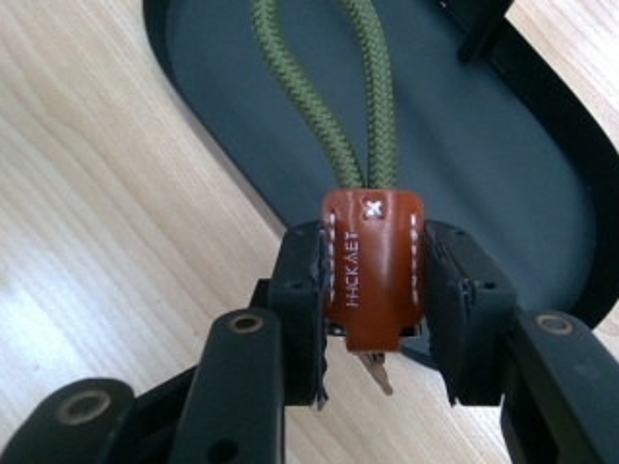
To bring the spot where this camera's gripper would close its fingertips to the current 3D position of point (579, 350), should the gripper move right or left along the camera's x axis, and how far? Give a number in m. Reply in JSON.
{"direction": "right", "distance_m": 0.025}

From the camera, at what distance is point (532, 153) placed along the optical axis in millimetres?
228

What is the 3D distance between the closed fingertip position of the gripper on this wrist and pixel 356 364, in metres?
0.127

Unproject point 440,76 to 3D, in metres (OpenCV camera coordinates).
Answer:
(0.075, -0.089, 0.235)

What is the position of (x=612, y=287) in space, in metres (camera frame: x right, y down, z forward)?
(0.152, 0.028, 0.199)

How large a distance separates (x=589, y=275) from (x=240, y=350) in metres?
0.224

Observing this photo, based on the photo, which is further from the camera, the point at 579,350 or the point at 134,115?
the point at 134,115

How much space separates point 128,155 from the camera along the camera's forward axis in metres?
0.240

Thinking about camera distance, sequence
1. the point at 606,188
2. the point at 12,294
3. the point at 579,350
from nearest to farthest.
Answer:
the point at 579,350
the point at 606,188
the point at 12,294

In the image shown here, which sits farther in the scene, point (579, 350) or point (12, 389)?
point (12, 389)

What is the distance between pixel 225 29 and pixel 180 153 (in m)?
0.077

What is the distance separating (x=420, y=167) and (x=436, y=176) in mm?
10

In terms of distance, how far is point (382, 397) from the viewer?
0.220m

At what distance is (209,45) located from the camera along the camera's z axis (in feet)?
0.802

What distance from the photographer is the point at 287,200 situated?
233 mm

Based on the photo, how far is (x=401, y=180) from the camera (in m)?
0.230

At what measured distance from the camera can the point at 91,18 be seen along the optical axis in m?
0.250

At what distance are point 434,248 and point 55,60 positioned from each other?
254 mm

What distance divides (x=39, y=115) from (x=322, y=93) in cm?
15.9

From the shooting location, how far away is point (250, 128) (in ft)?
0.782

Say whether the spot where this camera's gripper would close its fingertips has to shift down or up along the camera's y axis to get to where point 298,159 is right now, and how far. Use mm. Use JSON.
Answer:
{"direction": "up", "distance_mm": 49}

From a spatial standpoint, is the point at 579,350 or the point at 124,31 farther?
the point at 124,31

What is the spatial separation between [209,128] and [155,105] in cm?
3.5

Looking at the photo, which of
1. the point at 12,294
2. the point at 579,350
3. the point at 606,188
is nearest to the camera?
the point at 579,350

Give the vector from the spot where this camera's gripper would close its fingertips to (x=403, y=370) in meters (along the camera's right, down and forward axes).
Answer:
(0.034, 0.065, 0.109)

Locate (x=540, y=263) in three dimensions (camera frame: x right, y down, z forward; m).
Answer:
(0.127, 0.018, 0.221)

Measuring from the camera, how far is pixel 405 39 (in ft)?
0.783
